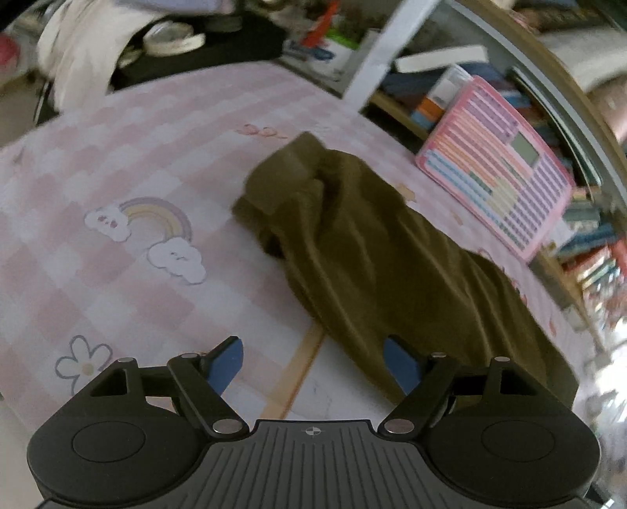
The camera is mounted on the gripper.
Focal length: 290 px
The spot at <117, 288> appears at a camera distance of 15 cm.
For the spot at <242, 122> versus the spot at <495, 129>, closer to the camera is the spot at <242, 122>.
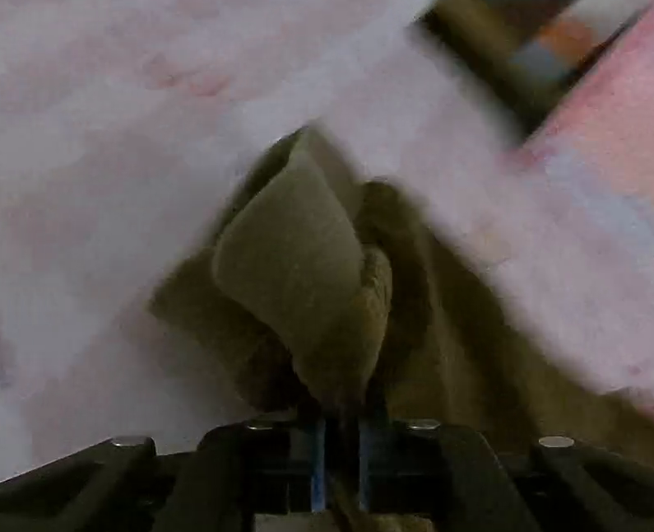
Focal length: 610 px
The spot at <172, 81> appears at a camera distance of 27 cm.
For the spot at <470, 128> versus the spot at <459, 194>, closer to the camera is the spot at <459, 194>.
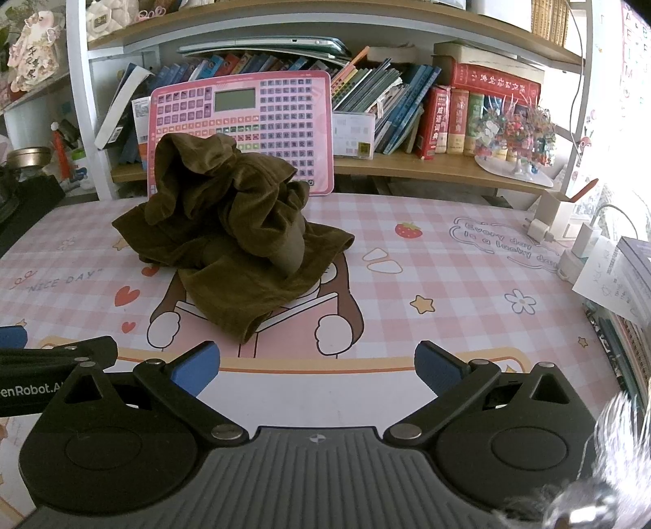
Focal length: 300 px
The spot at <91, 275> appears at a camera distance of 32 cm.
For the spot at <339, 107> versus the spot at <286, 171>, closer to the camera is the spot at <286, 171>.
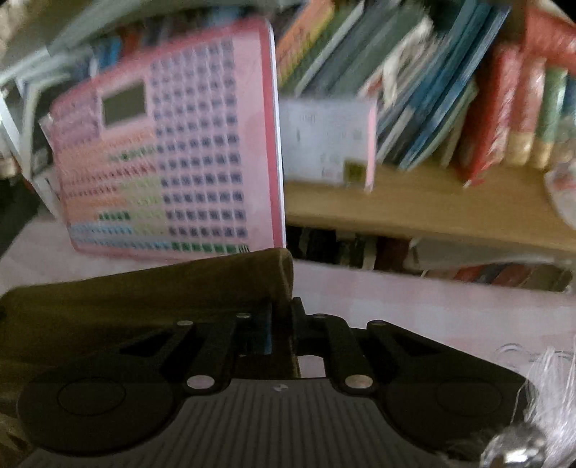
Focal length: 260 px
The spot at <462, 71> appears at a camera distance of 15 cm.
